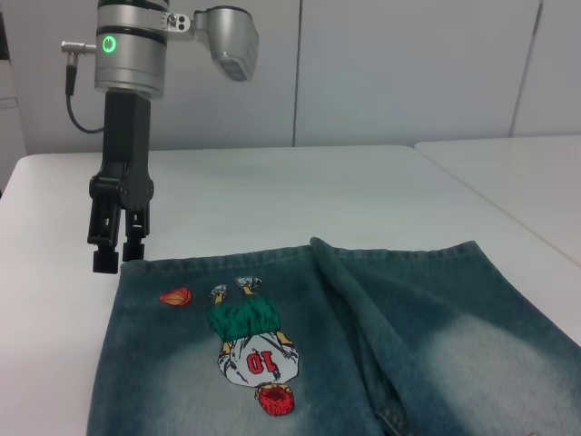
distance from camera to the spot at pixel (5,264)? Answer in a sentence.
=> From where the picture was taken, the spot at pixel (5,264) is about 50.9 cm away.
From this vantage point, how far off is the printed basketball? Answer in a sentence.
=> Along the camera's viewing axis, the printed basketball is 47.6 cm out.
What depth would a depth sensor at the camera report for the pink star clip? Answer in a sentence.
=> No pink star clip in view, so I can't say.
